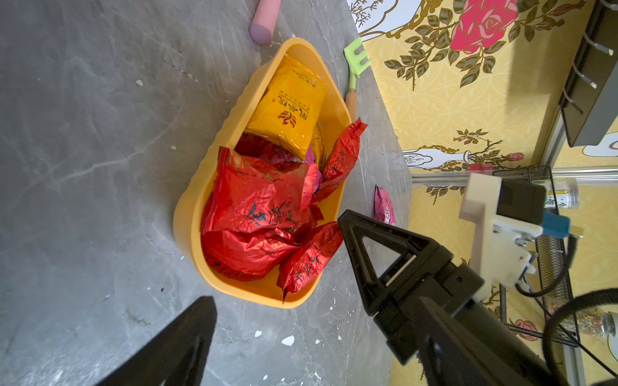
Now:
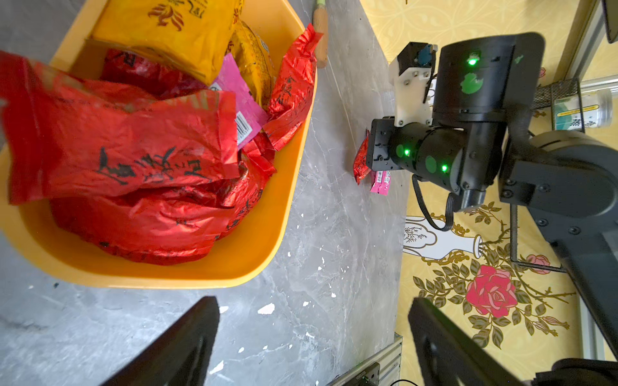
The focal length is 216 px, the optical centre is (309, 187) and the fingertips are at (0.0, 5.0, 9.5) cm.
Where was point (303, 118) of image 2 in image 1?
[344, 179]
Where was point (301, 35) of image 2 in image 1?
[352, 124]
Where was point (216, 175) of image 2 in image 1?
[299, 221]
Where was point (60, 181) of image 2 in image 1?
[225, 221]
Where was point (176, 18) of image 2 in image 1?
[292, 120]
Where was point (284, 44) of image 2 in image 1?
[333, 124]
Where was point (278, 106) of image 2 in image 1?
[333, 171]
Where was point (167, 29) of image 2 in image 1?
[287, 126]
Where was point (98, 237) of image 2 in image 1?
[217, 259]
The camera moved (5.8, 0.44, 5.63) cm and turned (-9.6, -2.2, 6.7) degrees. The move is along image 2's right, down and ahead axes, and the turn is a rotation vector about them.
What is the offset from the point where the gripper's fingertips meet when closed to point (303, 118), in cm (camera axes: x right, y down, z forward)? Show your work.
Same point in image 1: (344, 179)
Lens distortion: small
Without the rotation = (344, 179) rotated by (9.6, 2.2, -6.7) degrees = (350, 137)
Parallax in x = 350 − 303 = 47 px
Pixels from centre = 350 − 309 = 41 px
Depth = (focal length × move right − pixels from centre × move ahead) / parallax = (216 × 5.8 − 41 × 5.63) / 47 = (1252.8 − 230.83) / 47 = 1021.97 / 47 = 21.7 cm
Right of the camera ≈ -0.7 cm
Down from the camera ≈ -6.5 cm
Offset = (right, down, depth) − fingertips = (-0.7, -6.5, 21.7) − (0.0, 5.0, 9.5) = (-0.7, -11.5, 12.2) cm
Between the fingers? no
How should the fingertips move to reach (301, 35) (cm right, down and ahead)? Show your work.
Same point in image 1: (352, 124)
Lens distortion: small
Without the rotation = (352, 124) rotated by (9.6, 2.2, -6.7) degrees = (353, 76)
Parallax in x = 353 − 301 = 52 px
Pixels from centre = 353 − 309 = 44 px
Depth = (focal length × move right − pixels from centre × move ahead) / parallax = (216 × 5.8 − 44 × 5.63) / 52 = (1252.8 − 247.72) / 52 = 1005.08 / 52 = 19.3 cm
Right of the camera ≈ -0.7 cm
Down from the camera ≈ -12.7 cm
Offset = (right, down, depth) − fingertips = (-0.7, -12.7, 19.3) − (0.0, 5.0, 9.5) = (-0.7, -17.7, 9.8) cm
Between the fingers? no
